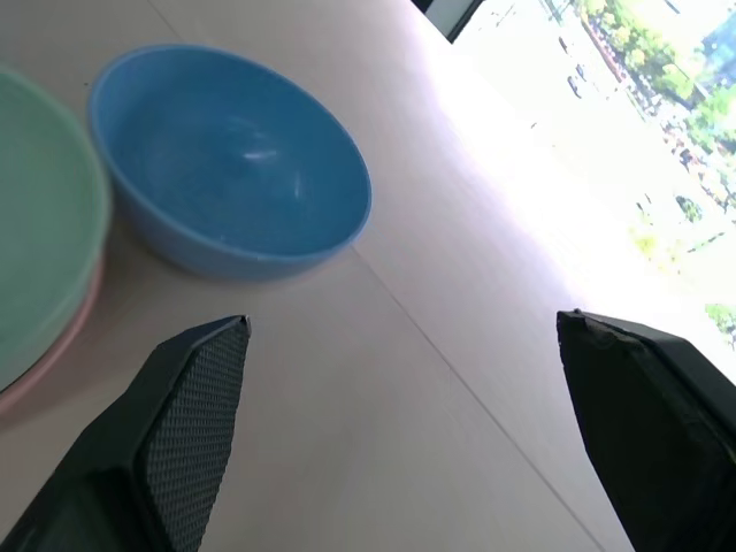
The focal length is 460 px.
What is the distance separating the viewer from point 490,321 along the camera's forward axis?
34.4 cm

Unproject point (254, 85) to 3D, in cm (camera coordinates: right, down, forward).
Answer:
(-6.4, -11.3, 26.8)

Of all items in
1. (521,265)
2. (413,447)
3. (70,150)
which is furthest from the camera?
(521,265)

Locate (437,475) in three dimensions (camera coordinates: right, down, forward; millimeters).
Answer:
(40, 107, 242)

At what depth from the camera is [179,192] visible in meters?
0.244

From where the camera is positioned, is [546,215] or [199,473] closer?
[199,473]

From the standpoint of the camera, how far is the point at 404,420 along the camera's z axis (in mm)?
250

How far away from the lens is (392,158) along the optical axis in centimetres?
39.6

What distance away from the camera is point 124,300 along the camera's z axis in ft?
0.635

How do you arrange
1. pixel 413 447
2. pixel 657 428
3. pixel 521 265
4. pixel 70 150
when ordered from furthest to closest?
1. pixel 521 265
2. pixel 413 447
3. pixel 70 150
4. pixel 657 428

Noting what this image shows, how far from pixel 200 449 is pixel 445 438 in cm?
20.7

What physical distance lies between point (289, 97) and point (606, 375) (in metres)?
0.250

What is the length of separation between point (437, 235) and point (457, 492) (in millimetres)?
198

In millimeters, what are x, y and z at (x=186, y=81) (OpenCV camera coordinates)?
(-94, -105, 243)

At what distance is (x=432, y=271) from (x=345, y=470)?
0.551 ft

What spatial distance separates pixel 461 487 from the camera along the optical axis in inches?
9.68

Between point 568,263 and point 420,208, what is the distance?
0.200 metres

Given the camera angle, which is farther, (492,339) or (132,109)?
(492,339)

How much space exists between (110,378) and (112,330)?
0.79 inches

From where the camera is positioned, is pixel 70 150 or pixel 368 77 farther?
pixel 368 77

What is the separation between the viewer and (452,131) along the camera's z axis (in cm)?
49.1

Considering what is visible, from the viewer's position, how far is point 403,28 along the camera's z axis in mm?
563

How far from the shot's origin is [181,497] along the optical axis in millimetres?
68
